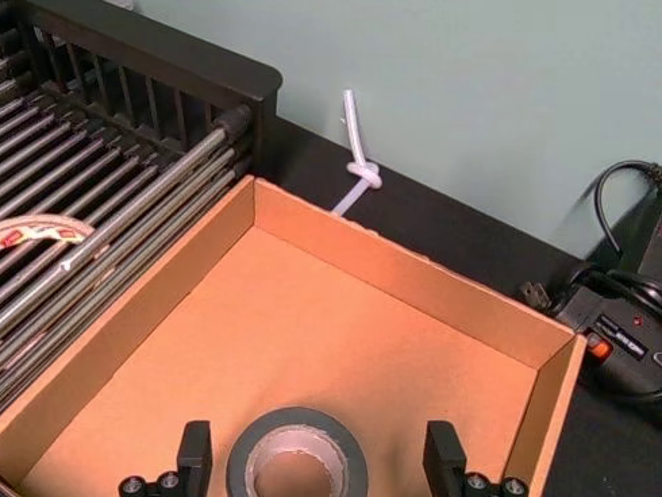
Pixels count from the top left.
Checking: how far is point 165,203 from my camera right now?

25.7 cm

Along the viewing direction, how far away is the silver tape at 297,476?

23.9 cm

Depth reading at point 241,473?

21.6 cm

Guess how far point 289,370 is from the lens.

27.4 cm

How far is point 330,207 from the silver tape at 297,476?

17.6 cm

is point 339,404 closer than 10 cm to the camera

No

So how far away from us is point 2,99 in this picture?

37.0 cm

